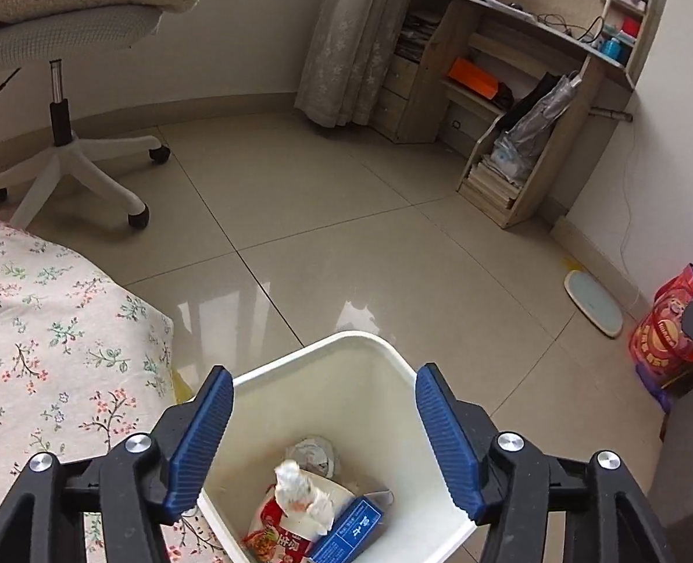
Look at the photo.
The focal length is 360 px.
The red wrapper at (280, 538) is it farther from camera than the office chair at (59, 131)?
No
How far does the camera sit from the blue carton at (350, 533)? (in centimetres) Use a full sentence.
The camera is separated from the blue carton at (350, 533) by 35.3 centimetres.
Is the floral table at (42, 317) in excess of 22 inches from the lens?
No
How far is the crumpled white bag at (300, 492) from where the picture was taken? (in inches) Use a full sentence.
From where the picture was taken, the crumpled white bag at (300, 492) is about 13.4 inches away.
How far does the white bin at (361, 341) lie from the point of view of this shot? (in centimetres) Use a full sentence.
In camera coordinates, the white bin at (361, 341) has a depth of 34.6 centimetres.
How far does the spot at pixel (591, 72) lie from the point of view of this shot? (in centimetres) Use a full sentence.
The distance from the camera to the spot at pixel (591, 72) is 77.2 centimetres.
